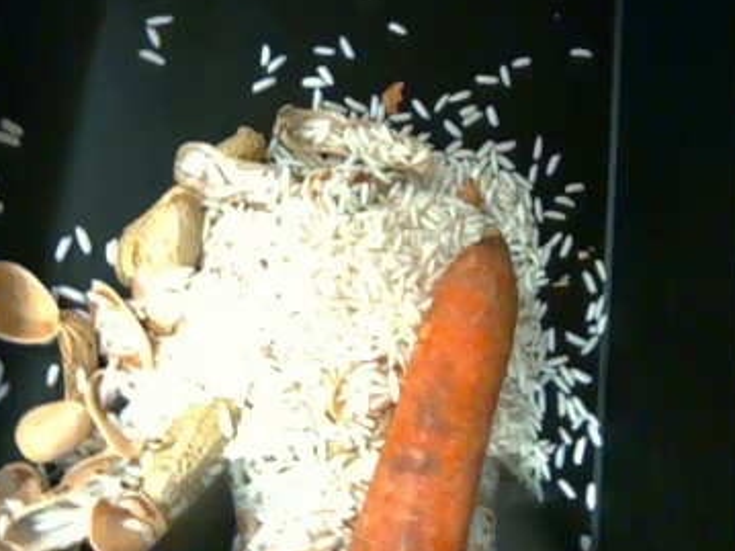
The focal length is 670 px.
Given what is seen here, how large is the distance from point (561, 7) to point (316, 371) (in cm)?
12.8

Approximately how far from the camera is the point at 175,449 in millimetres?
142

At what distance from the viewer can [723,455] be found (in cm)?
15.6

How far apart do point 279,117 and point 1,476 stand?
4.06 inches

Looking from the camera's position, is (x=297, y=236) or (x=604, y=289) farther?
(x=604, y=289)

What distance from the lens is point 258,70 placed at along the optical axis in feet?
0.553

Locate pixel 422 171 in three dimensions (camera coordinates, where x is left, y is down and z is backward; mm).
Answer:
(-14, -27, -170)

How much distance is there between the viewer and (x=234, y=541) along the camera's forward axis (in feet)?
0.259

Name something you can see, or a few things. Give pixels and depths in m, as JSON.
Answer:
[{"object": "beige rice-and-nut scraps", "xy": [269, 318], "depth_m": 0.151}, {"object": "orange carrot", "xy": [435, 427], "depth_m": 0.142}, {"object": "small black container", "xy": [676, 193], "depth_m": 0.173}]

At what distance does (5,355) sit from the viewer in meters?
0.148

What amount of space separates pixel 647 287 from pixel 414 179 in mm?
70

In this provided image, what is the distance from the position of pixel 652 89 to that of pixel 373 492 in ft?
0.433

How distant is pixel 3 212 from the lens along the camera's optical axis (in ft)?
0.497

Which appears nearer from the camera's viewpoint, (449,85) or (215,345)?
(215,345)

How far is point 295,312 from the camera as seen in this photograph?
15.2cm

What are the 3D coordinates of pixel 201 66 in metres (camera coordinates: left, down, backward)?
(0.042, -0.053, -0.166)

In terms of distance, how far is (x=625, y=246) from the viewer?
0.608 ft
